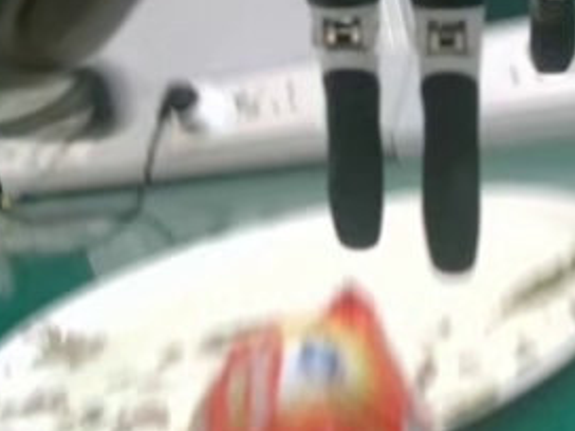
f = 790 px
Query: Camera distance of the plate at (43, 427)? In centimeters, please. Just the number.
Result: 30.0
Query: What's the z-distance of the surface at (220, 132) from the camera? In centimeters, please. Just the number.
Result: 80.7
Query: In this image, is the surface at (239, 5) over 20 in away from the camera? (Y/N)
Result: Y
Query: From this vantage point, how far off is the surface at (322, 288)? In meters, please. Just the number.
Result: 0.387
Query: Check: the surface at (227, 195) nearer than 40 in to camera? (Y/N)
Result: Y
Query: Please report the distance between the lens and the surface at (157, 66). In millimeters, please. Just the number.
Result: 926
